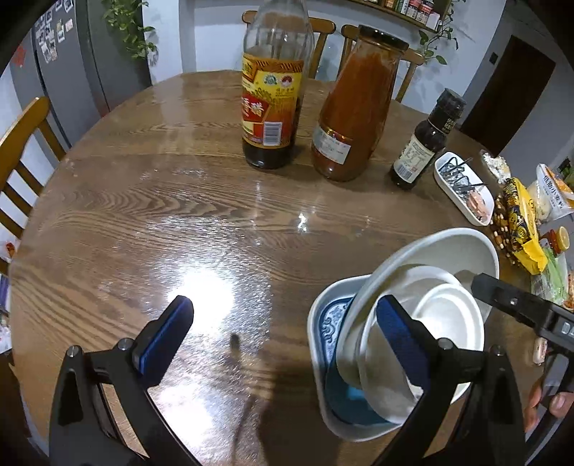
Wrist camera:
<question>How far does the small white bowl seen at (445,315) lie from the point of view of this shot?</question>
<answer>~11.6 cm</answer>
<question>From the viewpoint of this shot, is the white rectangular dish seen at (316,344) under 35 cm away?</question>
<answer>yes</answer>
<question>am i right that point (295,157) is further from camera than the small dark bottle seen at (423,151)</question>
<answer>yes</answer>
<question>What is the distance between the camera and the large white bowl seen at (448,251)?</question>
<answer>~11.7 cm</answer>
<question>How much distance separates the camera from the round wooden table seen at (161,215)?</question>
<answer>~21.2 cm</answer>
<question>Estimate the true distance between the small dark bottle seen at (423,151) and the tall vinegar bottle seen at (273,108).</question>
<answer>~18.5 cm</answer>
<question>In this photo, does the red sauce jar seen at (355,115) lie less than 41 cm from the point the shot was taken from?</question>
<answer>yes</answer>
